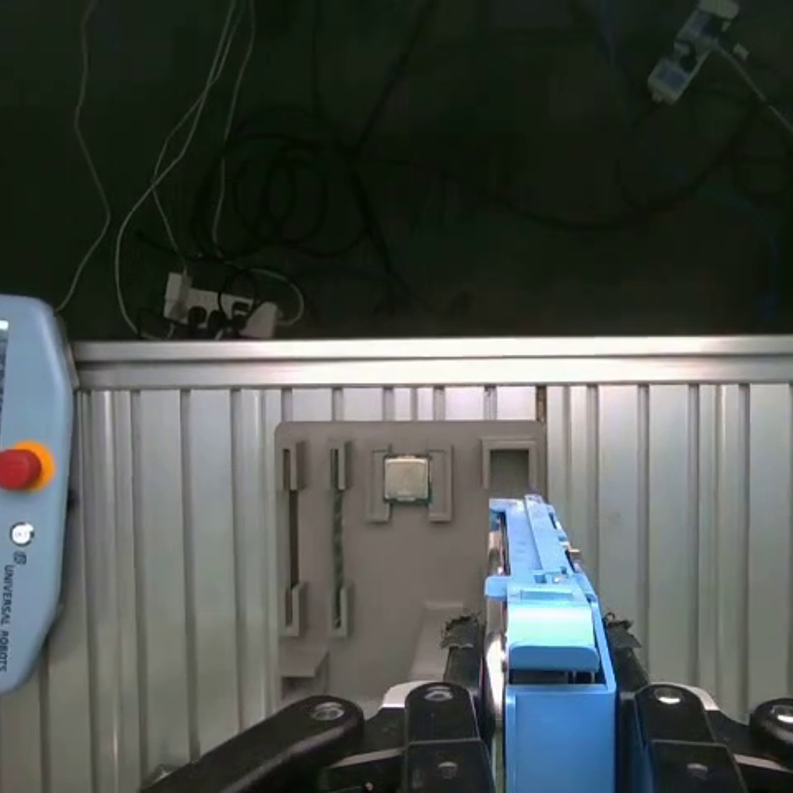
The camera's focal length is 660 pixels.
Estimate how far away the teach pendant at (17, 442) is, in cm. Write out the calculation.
Real size ≈ 28.7 cm
Opposite edges: (17, 296), (17, 686)
Size in the image = 686 − 296 = 390 px
Distance from the camera = focal length × real size / size in the image = 660 × 28.7 / 390 = 48.6 cm
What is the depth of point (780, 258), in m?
1.329
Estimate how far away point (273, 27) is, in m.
1.305
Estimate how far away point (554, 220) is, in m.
1.316
